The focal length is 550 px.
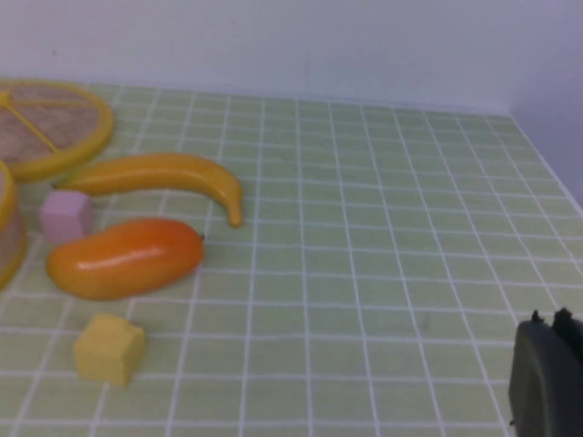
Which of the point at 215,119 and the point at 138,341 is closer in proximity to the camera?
the point at 138,341

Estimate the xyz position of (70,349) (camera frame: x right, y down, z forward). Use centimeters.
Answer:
(-16.6, 9.9, 42.9)

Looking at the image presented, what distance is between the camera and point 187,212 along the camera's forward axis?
0.573 metres

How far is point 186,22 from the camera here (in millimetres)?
738

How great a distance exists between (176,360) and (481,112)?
0.588 metres

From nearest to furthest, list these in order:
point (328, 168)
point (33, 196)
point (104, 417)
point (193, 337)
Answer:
point (104, 417), point (193, 337), point (33, 196), point (328, 168)

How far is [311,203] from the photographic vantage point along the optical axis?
602 millimetres

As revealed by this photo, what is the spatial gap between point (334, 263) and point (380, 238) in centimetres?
6.4

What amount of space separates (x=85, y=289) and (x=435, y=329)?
291 mm

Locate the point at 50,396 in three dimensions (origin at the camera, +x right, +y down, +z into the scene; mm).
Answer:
(-167, 124, 397)

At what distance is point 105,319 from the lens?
40.9cm

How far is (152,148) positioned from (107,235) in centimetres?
22.6

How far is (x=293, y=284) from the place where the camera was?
0.502 meters

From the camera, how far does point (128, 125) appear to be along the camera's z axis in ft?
2.280

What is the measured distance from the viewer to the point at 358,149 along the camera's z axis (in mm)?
697

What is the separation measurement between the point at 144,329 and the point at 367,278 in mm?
202

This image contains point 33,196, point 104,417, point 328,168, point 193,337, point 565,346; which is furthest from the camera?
point 328,168

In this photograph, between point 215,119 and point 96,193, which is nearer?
point 96,193

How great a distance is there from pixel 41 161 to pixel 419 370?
430 mm

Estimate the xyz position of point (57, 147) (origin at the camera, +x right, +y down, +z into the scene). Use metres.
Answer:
(-0.249, -0.075, 0.613)

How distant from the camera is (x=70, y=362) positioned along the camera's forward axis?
16.53 inches

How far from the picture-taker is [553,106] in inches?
31.03

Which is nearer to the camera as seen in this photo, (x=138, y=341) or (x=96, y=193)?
(x=138, y=341)
